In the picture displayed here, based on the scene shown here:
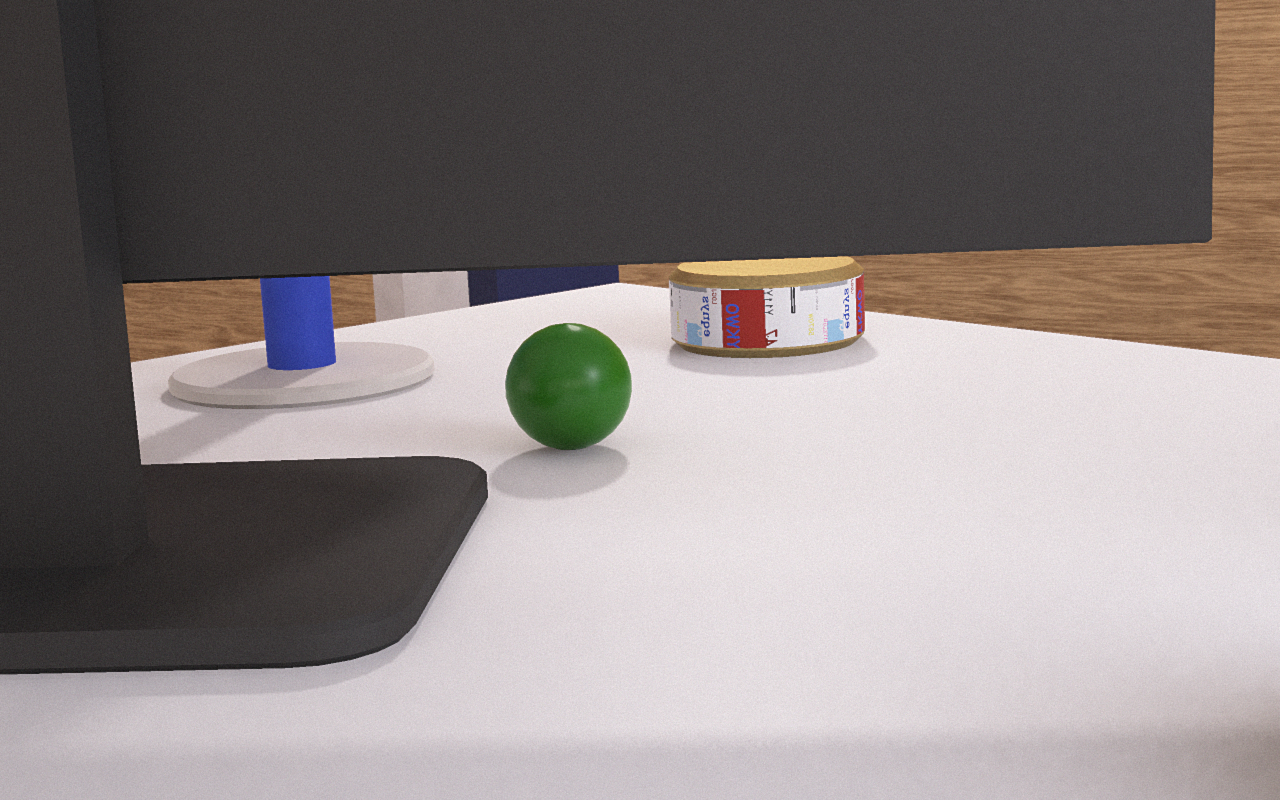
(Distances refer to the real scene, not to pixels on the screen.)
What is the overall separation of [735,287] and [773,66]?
0.306m

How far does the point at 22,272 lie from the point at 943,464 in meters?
0.281

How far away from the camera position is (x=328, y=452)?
0.636 meters

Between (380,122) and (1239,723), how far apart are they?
0.832ft

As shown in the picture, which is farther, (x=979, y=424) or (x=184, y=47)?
(x=979, y=424)

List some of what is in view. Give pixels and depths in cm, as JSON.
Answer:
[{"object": "can", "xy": [767, 306], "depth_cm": 76.5}]

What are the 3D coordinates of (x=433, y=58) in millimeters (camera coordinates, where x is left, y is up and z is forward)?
(52, 87, 468)

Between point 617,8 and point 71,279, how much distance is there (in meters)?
0.152

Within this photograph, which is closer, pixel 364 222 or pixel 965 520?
pixel 364 222

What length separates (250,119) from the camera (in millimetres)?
474

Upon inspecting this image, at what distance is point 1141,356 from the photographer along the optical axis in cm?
73.8

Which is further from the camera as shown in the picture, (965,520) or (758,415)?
(758,415)

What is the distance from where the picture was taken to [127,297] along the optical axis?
15.283 ft

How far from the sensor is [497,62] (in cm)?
46.7

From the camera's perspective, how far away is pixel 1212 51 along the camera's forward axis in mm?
455

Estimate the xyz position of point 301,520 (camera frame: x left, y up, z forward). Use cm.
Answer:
(9.4, -3.3, 50.9)

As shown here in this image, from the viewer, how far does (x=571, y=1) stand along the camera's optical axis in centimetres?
46.3

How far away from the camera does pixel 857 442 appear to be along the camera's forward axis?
614mm
